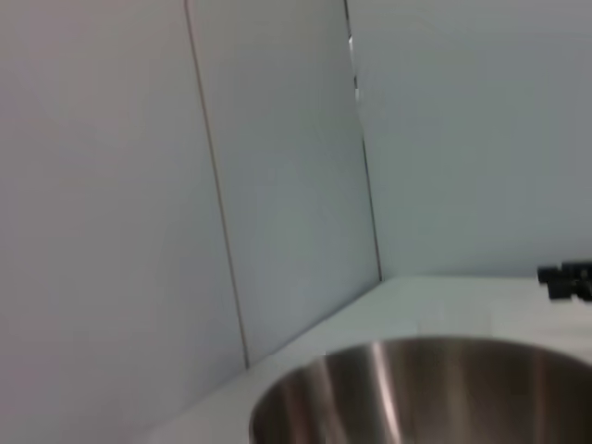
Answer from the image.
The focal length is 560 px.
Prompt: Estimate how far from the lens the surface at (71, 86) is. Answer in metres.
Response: 0.513 metres, roughly.

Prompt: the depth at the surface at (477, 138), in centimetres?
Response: The camera is 85.9 centimetres from the surface at (477, 138).

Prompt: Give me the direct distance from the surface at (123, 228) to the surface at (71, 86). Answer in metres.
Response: Somewhere around 0.137 metres.

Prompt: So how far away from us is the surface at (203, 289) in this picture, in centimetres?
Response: Maybe 63.2 centimetres.

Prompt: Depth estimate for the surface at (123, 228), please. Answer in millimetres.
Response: 546 millimetres.

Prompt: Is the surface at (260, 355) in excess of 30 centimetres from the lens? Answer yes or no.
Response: Yes

